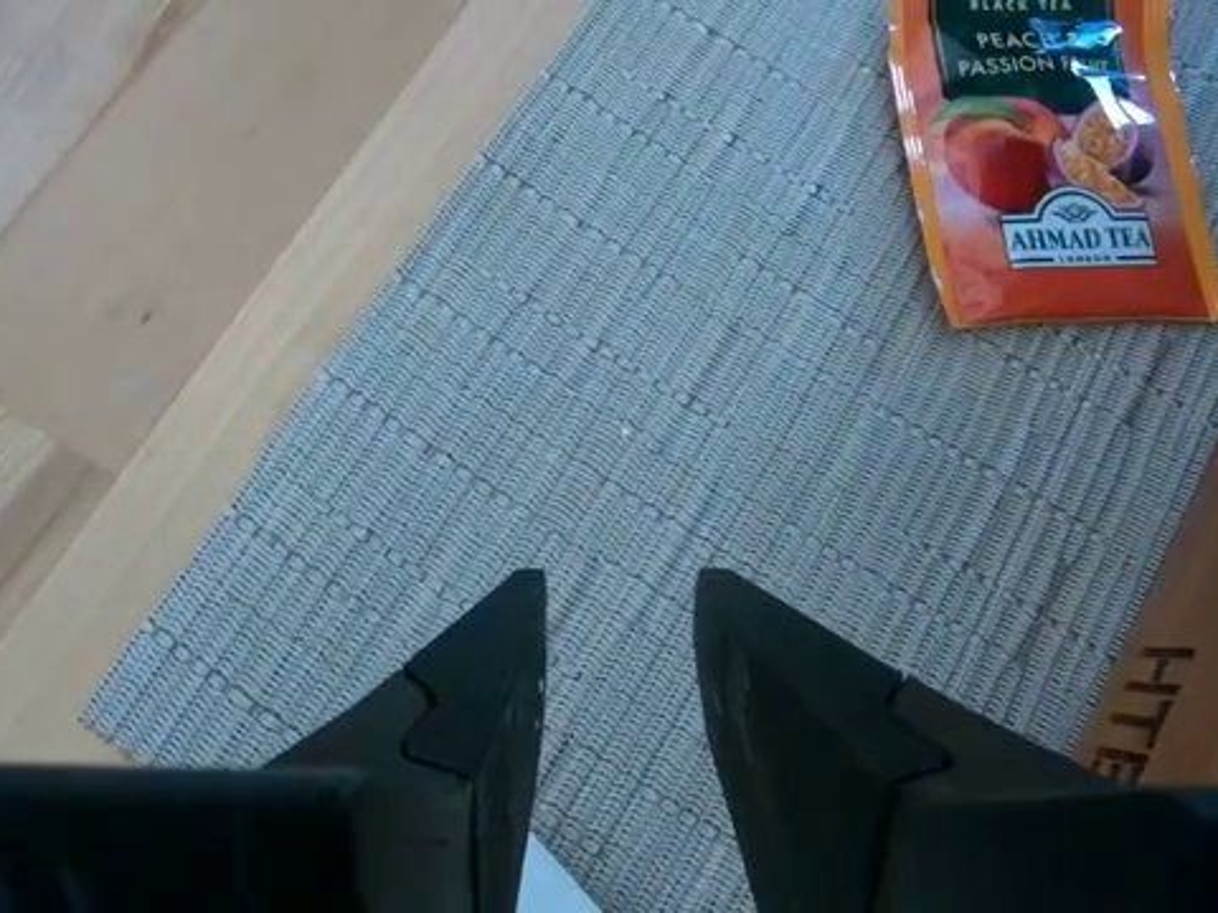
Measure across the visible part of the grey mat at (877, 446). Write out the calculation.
True size ~ 16.2 cm
Edges: (430, 236), (1153, 577)
Size in pixels = sqrt((1153 - 430)**2 + (577 - 236)**2) = 799 px
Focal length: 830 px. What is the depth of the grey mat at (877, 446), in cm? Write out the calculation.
Depth = focal length * true size / size in pixels = 830 * 16.2 / 799 = 16.8 cm
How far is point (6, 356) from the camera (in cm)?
15.4
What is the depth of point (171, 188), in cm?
16.3
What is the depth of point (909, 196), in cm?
17.8
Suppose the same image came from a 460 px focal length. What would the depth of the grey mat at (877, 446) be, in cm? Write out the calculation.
Depth = focal length * true size / size in pixels = 460 * 16.2 / 799 = 9.3 cm
